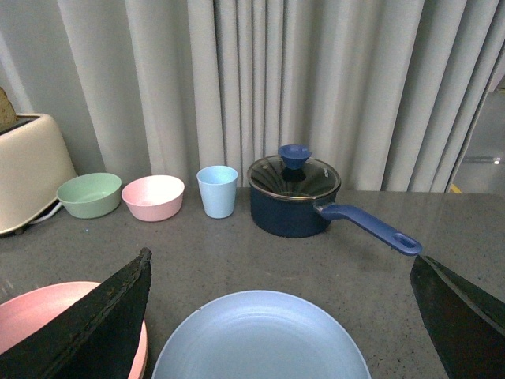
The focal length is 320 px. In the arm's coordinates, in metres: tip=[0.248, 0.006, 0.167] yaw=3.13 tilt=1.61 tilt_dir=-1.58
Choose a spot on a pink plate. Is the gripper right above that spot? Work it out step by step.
Pink plate: pixel (25, 313)
Where the gripper would land: below the image
Offset right in the image ≈ -0.294 m
Offset up in the image ≈ 0.188 m
Image right, in the arm's axes = (cos(yaw), sin(yaw)) = (cos(3.13), sin(3.13)) = (-1.000, 0.012)
Image up, in the arm's axes = (-sin(yaw), cos(yaw)) = (-0.012, -1.000)
Move = offset right × image right + offset up × image up = -0.294 × (-1.000, 0.012) + 0.188 × (-0.012, -1.000) = (0.292, -0.192) m
New position = tip + move = (0.248, 0.006) + (0.292, -0.192) = (0.540, -0.186) m
Distance to move = √(0.292² + (-0.192)²) = 0.349 m
Lined up (within 0.02 m)? 0.349 ≥ 0.02, so no
